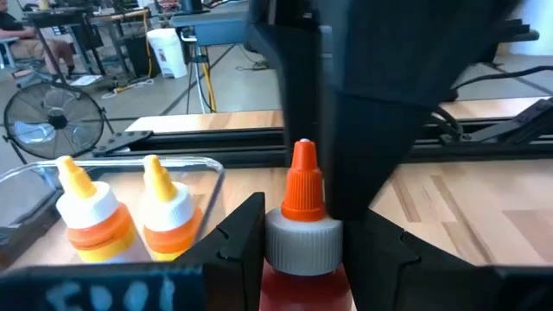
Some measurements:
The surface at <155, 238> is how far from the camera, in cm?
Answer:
15.3 centimetres
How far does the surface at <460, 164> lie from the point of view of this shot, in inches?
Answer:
12.4 inches
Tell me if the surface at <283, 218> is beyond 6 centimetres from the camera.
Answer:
yes
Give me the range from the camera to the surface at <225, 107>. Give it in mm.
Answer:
2678 millimetres
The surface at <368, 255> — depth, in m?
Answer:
0.077 metres
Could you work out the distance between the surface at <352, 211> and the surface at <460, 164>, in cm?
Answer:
29.7 centimetres
